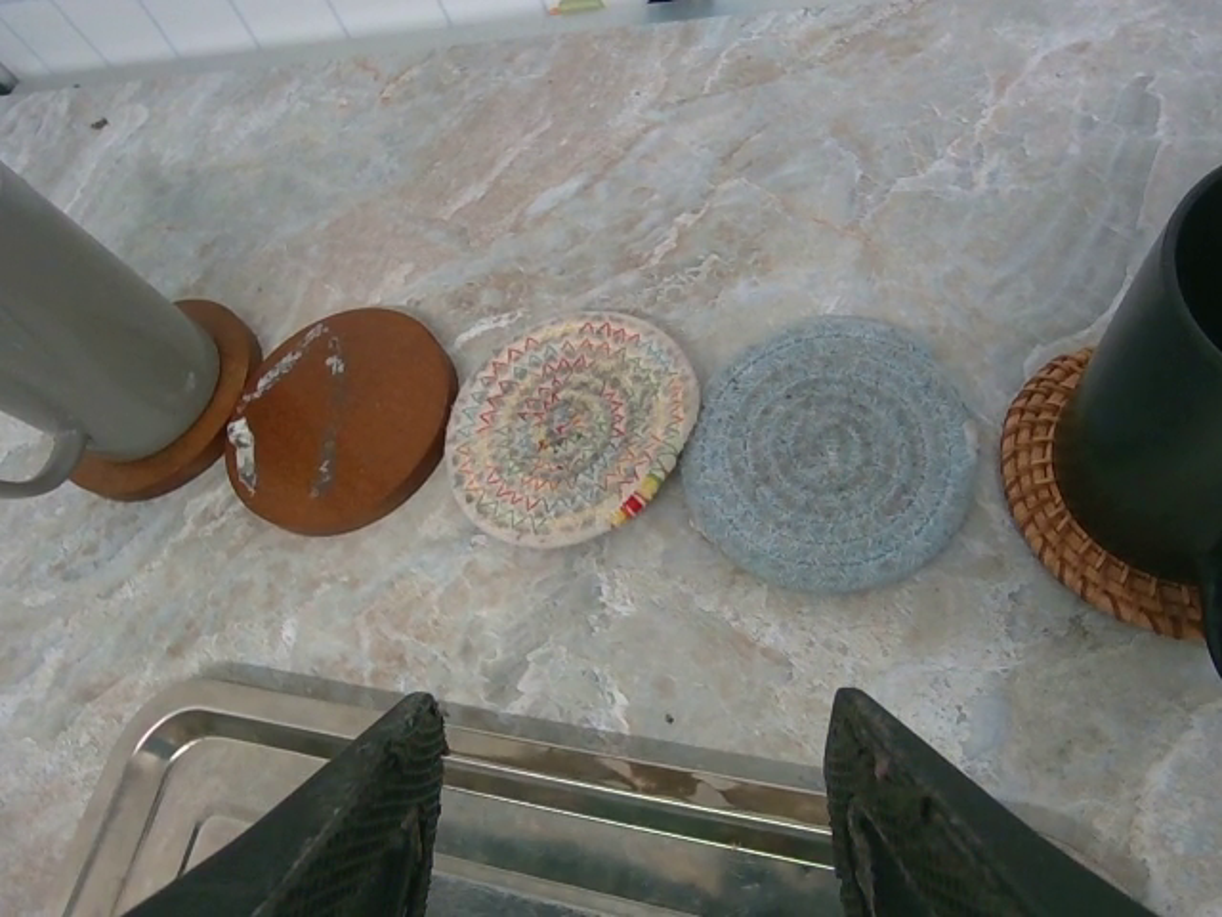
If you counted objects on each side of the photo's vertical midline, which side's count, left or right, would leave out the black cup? left
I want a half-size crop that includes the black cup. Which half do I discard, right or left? left
